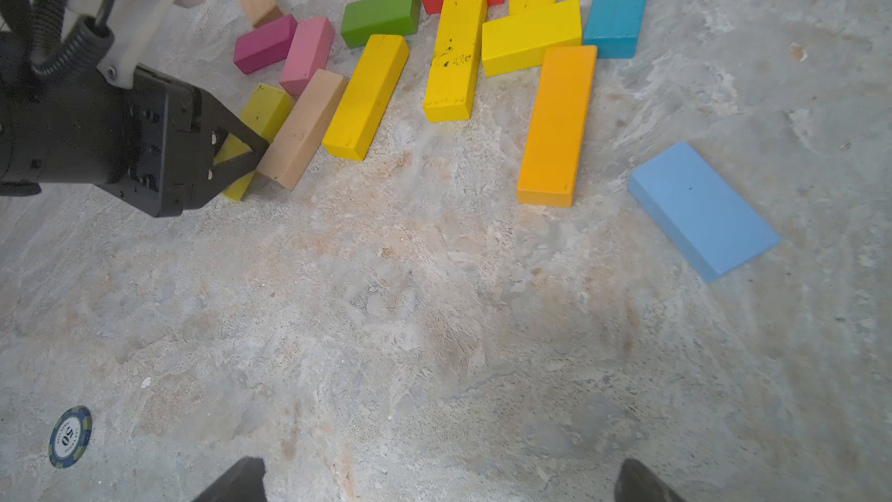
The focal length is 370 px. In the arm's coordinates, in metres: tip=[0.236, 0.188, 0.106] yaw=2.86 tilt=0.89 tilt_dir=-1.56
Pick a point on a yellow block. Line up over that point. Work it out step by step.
Yellow block: pixel (544, 183)
Where the gripper would land: (503, 449)
Gap right in the image ≈ 0.033 m
Gap up in the image ≈ 0.124 m
Image right, in the arm's axes = (cos(yaw), sin(yaw)) = (cos(2.86), sin(2.86)) = (-0.961, 0.278)
Image up, in the arm's axes = (-sin(yaw), cos(yaw)) = (-0.278, -0.961)
Move = gap right * image right + gap up * image up = 0.033 * (-0.961, 0.278) + 0.124 * (-0.278, -0.961) = (-0.066, -0.110) m
Goal = tip + move = (0.236, 0.188) + (-0.066, -0.110) = (0.170, 0.078) m
Length of the move = sqrt((-0.066)^2 + (-0.110)^2) = 0.128 m
Lined up before moving (within 0.02 m)? 0.128 >= 0.02, so no
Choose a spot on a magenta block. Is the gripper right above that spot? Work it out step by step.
Magenta block: pixel (262, 48)
Where the gripper would land: (503, 449)
Gap right in the image ≈ -0.193 m
Gap up in the image ≈ 0.297 m
Image right, in the arm's axes = (cos(yaw), sin(yaw)) = (cos(2.86), sin(2.86)) = (-0.961, 0.278)
Image up, in the arm's axes = (-sin(yaw), cos(yaw)) = (-0.278, -0.961)
Move = gap right * image right + gap up * image up = -0.193 * (-0.961, 0.278) + 0.297 * (-0.278, -0.961) = (0.103, -0.339) m
Goal = tip + move = (0.236, 0.188) + (0.103, -0.339) = (0.339, -0.151) m
Length of the move = sqrt(0.103^2 + (-0.339)^2) = 0.354 m
Lined up (within 0.02 m)? 0.354 >= 0.02, so no
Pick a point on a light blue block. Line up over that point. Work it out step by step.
Light blue block: pixel (718, 231)
Where the gripper would land: (503, 449)
Gap right in the image ≈ 0.105 m
Gap up in the image ≈ 0.087 m
Image right, in the arm's axes = (cos(yaw), sin(yaw)) = (cos(2.86), sin(2.86)) = (-0.961, 0.278)
Image up, in the arm's axes = (-sin(yaw), cos(yaw)) = (-0.278, -0.961)
Move = gap right * image right + gap up * image up = 0.105 * (-0.961, 0.278) + 0.087 * (-0.278, -0.961) = (-0.125, -0.054) m
Goal = tip + move = (0.236, 0.188) + (-0.125, -0.054) = (0.111, 0.134) m
Length of the move = sqrt((-0.125)^2 + (-0.054)^2) = 0.136 m
Lined up before moving (within 0.02 m)? 0.136 >= 0.02, so no
